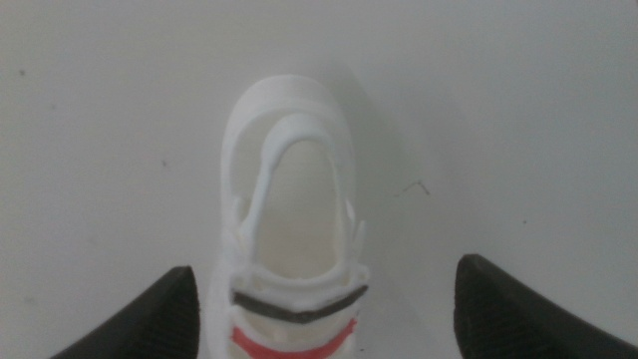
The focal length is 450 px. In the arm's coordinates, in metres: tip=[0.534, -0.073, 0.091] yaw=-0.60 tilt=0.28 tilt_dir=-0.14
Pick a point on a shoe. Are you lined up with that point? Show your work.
Shoe: at (294, 239)
Spot straight below the gripper: (302, 243)
Gap right in the picture ~ -0.002 m
Gap up in the picture ~ -0.001 m
Picture right, in the arm's axes = (cos(yaw), sin(yaw)) = (cos(-0.60), sin(-0.60)) = (0.825, -0.565)
Picture up, in the arm's axes = (-sin(yaw), cos(yaw)) = (0.565, 0.825)
Move = gap right * picture right + gap up * picture up = -0.002 * (0.825, -0.565) + (-0.001) * (0.565, 0.825) = (-0.002, 0.000) m
Target = tip + move = (0.534, -0.073) + (-0.002, 0.000) = (0.532, -0.073) m
Distance to move = sqrt((-0.002)**2 + 0.000**2) = 0.002 m
Lined up (within 0.02 m)? 0.002 < 0.02, so yes
